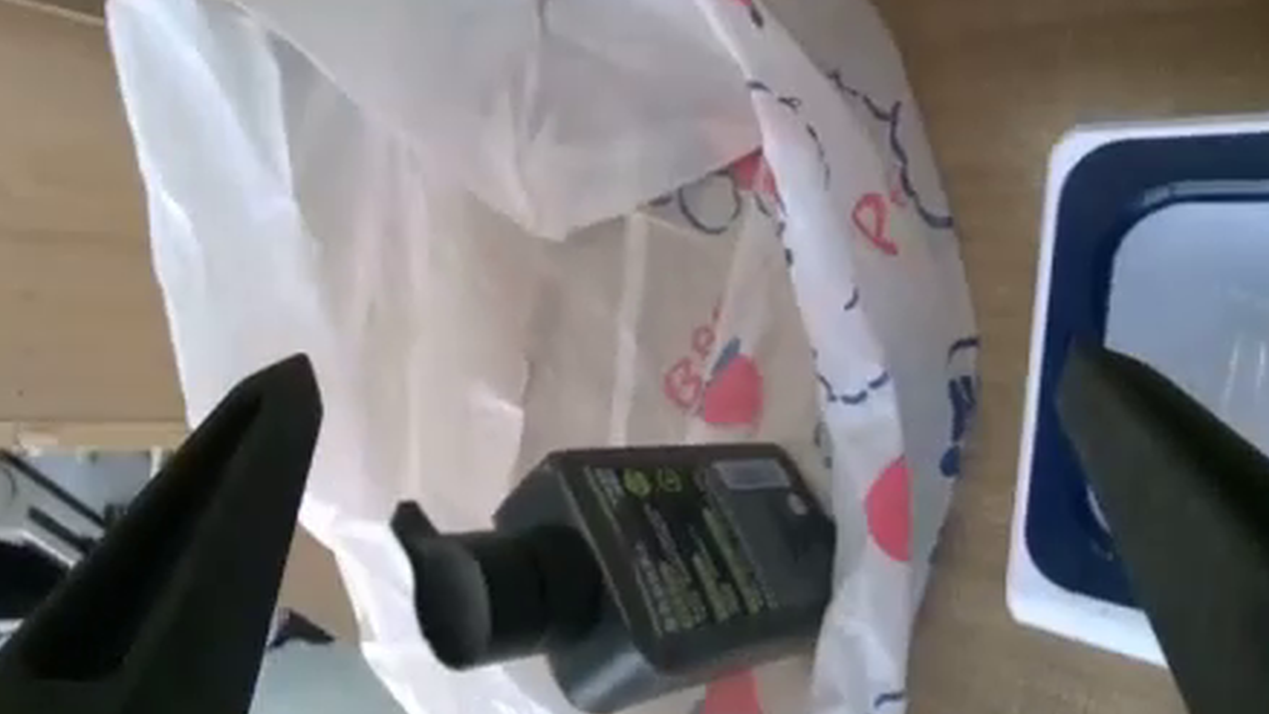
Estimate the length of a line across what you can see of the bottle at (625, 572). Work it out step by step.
True size ≈ 6.4 cm
Endpoints: (586, 451), (665, 693)
Apparent size = sqrt((665 - 586)^2 + (693 - 451)^2) = 255 px
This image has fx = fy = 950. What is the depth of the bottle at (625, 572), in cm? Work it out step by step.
Distance = focal length * true size / apparent size = 950 * 6.4 / 255 = 23.8 cm
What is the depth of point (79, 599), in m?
0.08
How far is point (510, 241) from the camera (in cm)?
36.7
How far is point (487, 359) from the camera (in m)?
0.39
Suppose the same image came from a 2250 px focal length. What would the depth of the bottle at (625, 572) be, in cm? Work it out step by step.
Distance = focal length * true size / apparent size = 2250 * 6.4 / 255 = 56.5 cm
